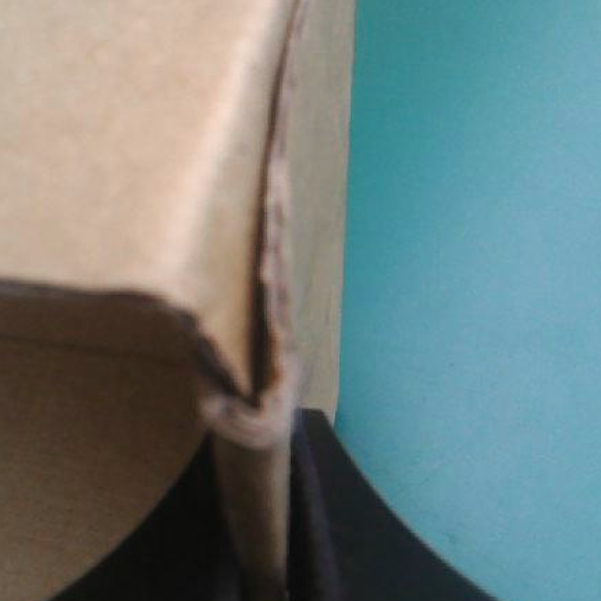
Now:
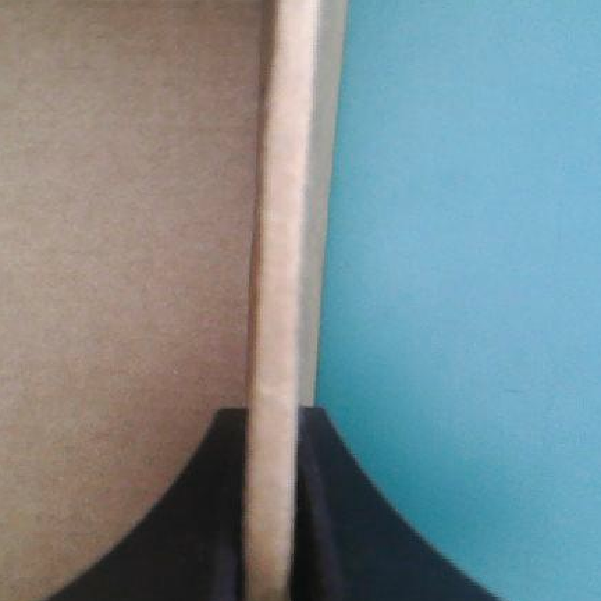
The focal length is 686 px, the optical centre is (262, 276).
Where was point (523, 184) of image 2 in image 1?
out of view
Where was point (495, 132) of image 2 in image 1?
out of view
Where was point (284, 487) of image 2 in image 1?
moved
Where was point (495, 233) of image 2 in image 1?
out of view
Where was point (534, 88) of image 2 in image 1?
out of view
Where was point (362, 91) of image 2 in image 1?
[497, 258]
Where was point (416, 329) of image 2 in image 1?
[551, 429]
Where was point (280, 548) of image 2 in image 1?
moved
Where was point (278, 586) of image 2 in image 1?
moved
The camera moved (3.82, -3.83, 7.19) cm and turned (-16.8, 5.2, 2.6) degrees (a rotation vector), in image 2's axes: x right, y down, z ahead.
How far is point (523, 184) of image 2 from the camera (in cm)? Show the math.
Match in image 1: out of view, so can't triangulate
Estimated depth ≈ 18.9 cm
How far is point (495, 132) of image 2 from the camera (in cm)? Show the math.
Match in image 1: out of view, so can't triangulate
Estimated depth ≈ 19.2 cm
